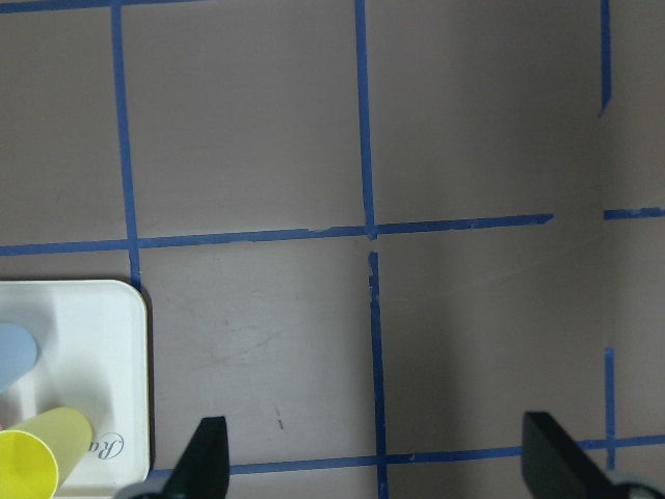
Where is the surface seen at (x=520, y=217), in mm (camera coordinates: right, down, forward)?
(188, -34, 491)

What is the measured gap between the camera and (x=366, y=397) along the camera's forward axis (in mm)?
498

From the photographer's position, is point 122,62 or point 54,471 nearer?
point 54,471

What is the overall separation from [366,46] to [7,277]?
0.428 metres

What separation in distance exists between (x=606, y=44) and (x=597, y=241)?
0.199m

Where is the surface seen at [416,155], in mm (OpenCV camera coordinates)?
(81, -97, 485)

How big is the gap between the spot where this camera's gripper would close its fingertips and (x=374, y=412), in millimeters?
357

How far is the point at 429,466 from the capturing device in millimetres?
504

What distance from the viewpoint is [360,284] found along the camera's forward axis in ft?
1.613

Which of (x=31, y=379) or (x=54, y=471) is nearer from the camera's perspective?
(x=54, y=471)

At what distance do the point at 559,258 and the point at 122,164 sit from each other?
45.2 cm

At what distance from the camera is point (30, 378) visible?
489 millimetres

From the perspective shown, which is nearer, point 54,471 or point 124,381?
point 54,471

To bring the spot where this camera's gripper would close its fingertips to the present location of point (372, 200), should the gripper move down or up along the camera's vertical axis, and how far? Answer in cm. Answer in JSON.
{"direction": "up", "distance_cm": 10.9}

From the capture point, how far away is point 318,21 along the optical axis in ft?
1.560

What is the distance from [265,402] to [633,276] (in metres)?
0.401

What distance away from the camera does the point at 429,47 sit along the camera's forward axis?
47.9cm

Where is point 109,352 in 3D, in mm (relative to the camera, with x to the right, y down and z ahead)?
(-229, 103, 489)

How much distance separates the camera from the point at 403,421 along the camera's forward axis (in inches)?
19.71

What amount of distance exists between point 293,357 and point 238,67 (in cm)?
29.6

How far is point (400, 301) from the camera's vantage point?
49.3 centimetres

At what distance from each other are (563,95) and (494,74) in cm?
7.4

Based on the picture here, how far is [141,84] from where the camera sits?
476mm

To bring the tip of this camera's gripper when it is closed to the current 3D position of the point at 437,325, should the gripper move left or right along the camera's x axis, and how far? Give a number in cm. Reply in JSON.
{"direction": "right", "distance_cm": 9.3}

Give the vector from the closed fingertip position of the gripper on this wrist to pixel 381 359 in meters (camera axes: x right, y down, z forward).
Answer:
(0.035, 0.054, 0.336)
